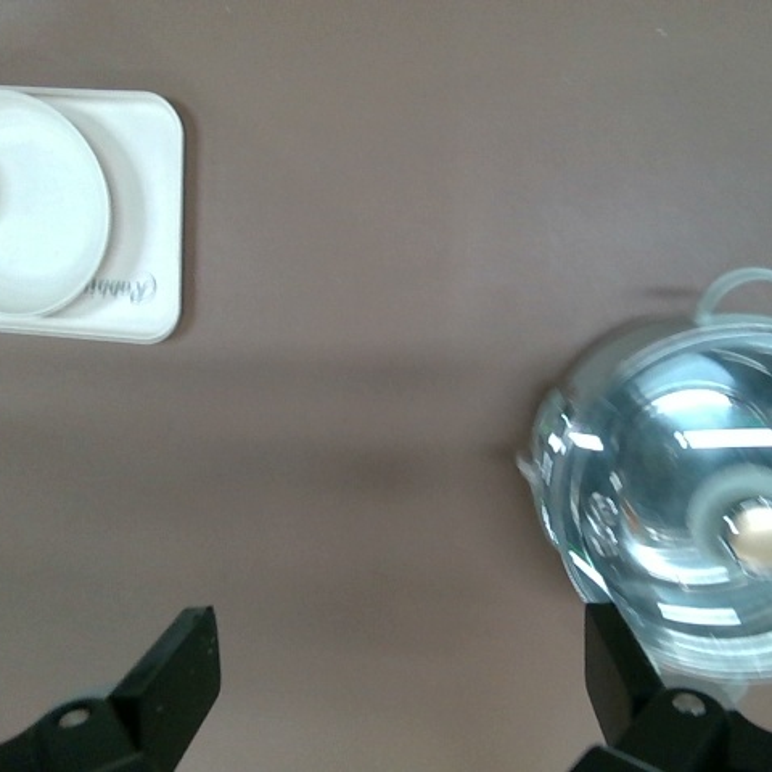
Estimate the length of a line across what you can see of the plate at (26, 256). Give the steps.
Real span ≈ 20.2 cm
Edges: (17, 92), (17, 314)
Span in pixels = 314 - 92 = 222 px
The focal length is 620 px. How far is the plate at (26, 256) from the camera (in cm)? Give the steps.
Distance = focal length × real span / span in pixels = 620 × 20.2 / 222 = 56.4 cm
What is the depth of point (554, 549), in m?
0.565
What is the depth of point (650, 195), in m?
0.514
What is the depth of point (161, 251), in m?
0.568
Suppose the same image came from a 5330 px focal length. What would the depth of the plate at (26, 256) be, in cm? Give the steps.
Distance = focal length × real span / span in pixels = 5330 × 20.2 / 222 = 485.0 cm
